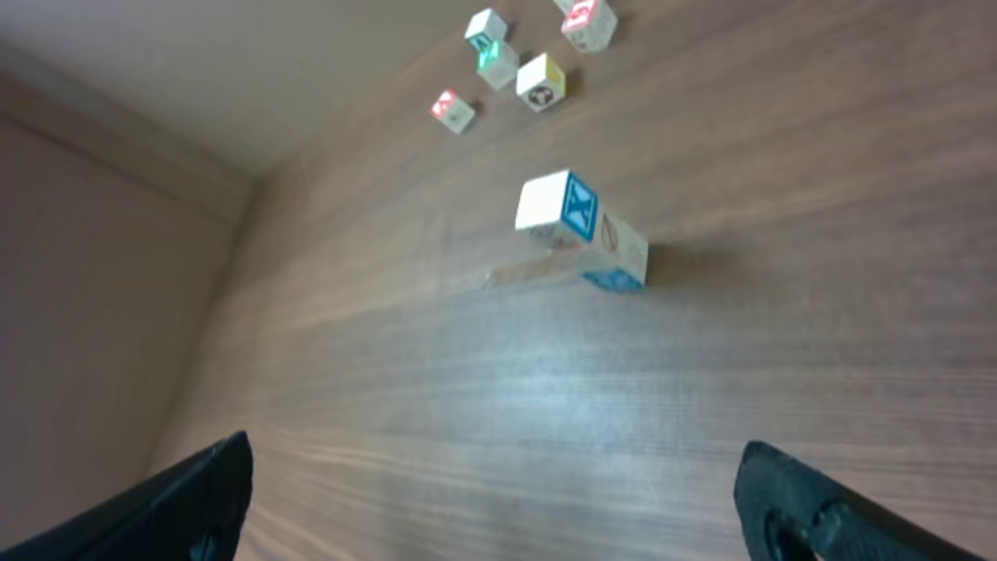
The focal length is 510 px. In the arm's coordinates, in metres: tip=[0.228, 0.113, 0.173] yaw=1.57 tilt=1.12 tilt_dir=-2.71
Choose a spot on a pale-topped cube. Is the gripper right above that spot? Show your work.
Pale-topped cube: at (541, 86)
Spot straight below the gripper: (773, 525)
Error right in the picture ≈ -0.091 m
Error up in the picture ≈ 0.332 m
Picture right, in the arm's axes = (cos(yaw), sin(yaw)) = (cos(1.57), sin(1.57)) = (0.001, 1.000)
Picture up, in the arm's axes = (-sin(yaw), cos(yaw)) = (-1.000, 0.001)
Move = error right × picture right + error up × picture up = -0.091 × (0.001, 1.000) + 0.332 × (-1.000, 0.001) = (-0.332, -0.091) m
New position = tip + move = (0.228, 0.113) + (-0.332, -0.091) = (-0.104, 0.022) m
Distance to move = √((-0.332)² + (-0.091)²) = 0.344 m
Lined up (within 0.02 m)? 0.344 ≥ 0.02, so no
